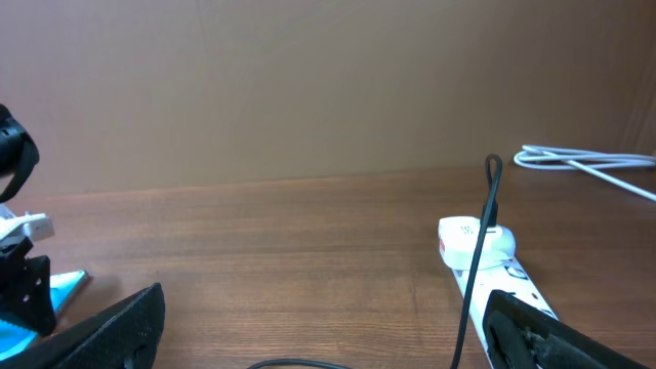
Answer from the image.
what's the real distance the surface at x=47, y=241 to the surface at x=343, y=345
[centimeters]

50.3

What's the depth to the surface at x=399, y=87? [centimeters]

55.1

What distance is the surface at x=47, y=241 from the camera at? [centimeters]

51.4

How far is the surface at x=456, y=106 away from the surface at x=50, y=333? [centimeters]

62.1

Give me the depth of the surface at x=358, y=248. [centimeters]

42.2

